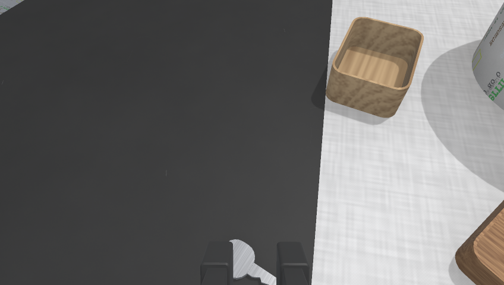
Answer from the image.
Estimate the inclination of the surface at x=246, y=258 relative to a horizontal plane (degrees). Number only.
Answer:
0
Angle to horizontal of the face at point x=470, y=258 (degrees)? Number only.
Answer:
90
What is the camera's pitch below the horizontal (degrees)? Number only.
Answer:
55
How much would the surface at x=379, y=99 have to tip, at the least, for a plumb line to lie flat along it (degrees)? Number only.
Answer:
0
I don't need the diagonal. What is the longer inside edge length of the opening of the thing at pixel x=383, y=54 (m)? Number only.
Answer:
0.07
